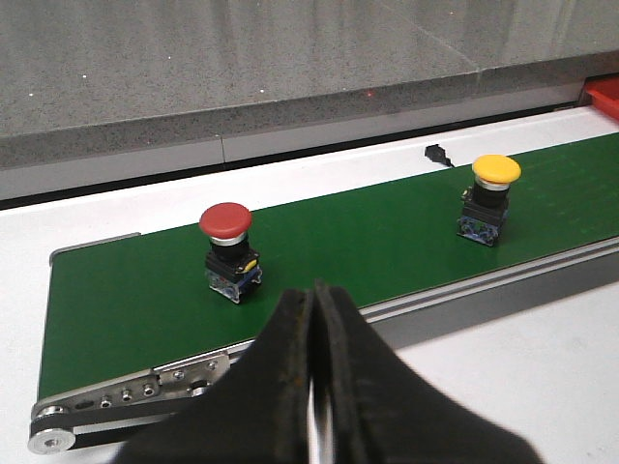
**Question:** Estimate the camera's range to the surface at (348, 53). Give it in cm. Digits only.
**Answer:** 72.9

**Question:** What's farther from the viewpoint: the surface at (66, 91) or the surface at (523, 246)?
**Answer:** surface at (66, 91)

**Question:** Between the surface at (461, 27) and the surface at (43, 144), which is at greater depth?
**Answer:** surface at (461, 27)

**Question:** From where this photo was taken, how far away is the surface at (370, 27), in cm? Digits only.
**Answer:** 82.6

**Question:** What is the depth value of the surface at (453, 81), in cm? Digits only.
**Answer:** 66.7

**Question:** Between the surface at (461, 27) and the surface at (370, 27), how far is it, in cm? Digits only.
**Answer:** 15.4

